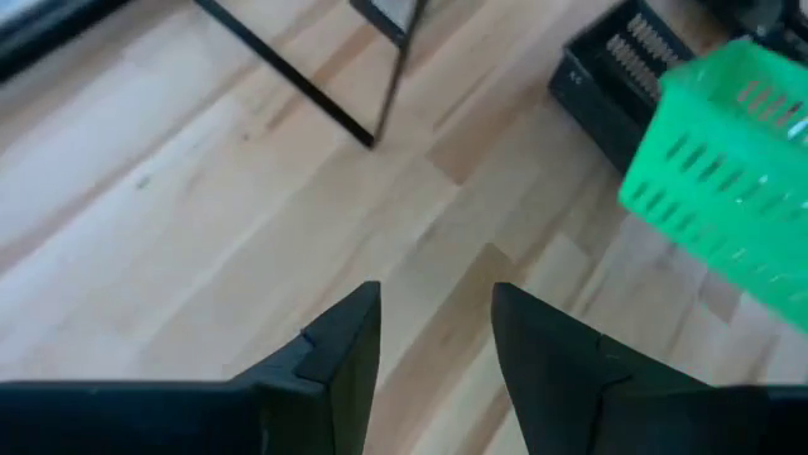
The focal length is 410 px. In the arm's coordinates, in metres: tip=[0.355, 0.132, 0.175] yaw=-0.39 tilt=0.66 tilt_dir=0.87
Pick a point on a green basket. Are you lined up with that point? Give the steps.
Green basket: at (716, 178)
Where the gripper would land, going straight down: (359, 330)
Gap right in the image ≈ 0.119 m
Gap up in the image ≈ 0.053 m
Image right, in the arm's axes = (cos(yaw), sin(yaw)) = (cos(-0.39), sin(-0.39)) = (0.925, -0.380)
Image up, in the arm's axes = (-sin(yaw), cos(yaw)) = (0.380, 0.925)
Move = gap right * image right + gap up * image up = 0.119 * (0.925, -0.380) + 0.053 * (0.380, 0.925) = (0.130, 0.004) m
Target = tip + move = (0.355, 0.132) + (0.130, 0.004) = (0.485, 0.136) m
Length of the move = sqrt(0.130^2 + 0.004^2) = 0.130 m
Lined up (within 0.02 m)? 0.130 >= 0.02, so no
